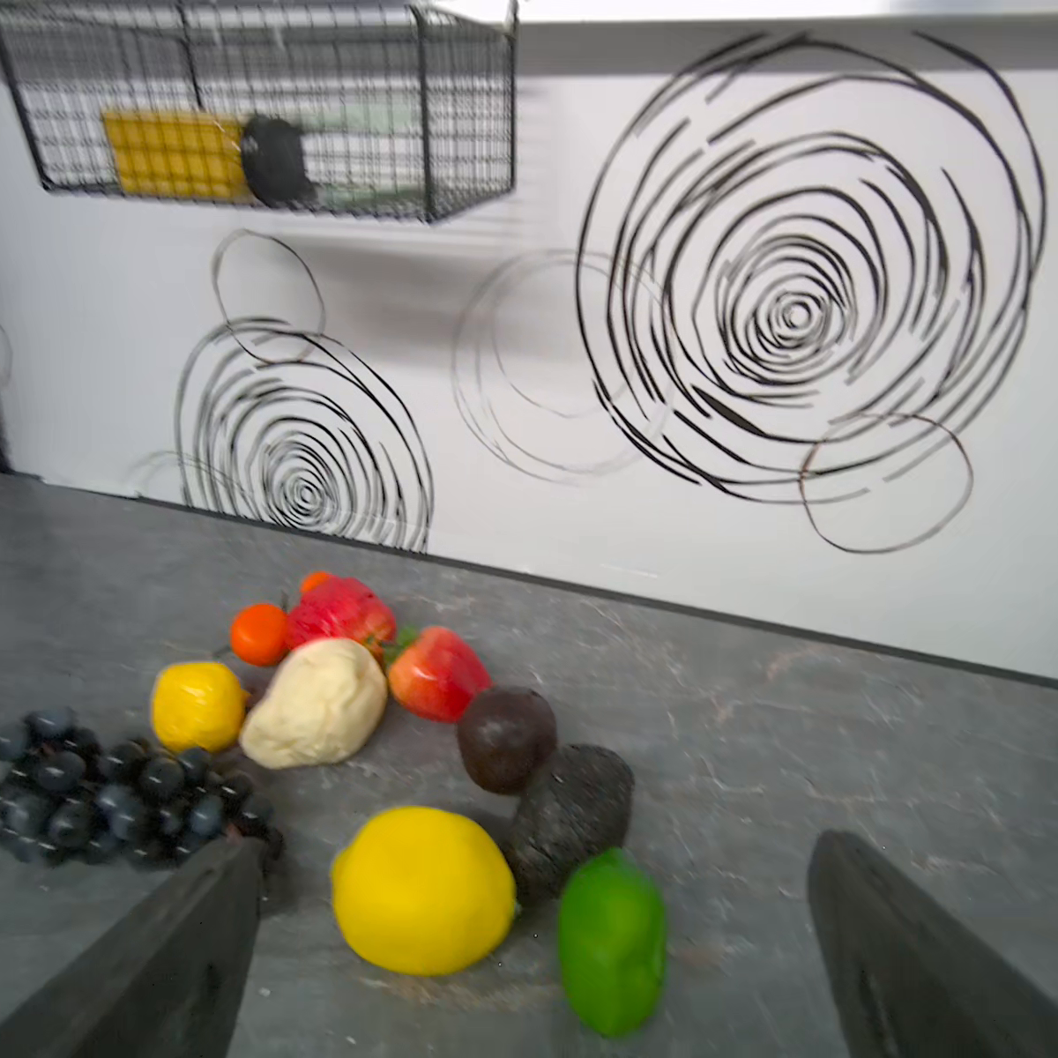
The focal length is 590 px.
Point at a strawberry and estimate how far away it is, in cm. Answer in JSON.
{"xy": [436, 677], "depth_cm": 39.6}
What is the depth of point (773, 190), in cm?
42.4
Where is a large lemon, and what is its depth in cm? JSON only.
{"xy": [424, 887], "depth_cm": 26.3}
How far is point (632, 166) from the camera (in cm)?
44.3
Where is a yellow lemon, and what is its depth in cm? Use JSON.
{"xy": [195, 696], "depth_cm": 36.3}
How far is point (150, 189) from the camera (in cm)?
35.3
